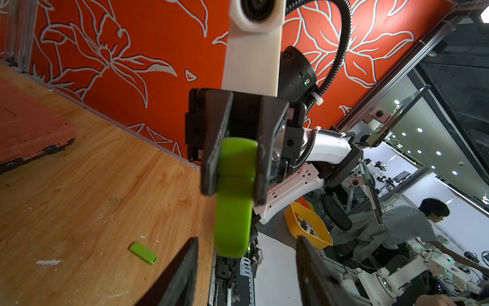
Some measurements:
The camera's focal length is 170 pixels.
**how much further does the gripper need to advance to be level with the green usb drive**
roughly 16.9 cm

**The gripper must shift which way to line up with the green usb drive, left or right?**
left

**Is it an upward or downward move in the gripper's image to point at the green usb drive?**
down

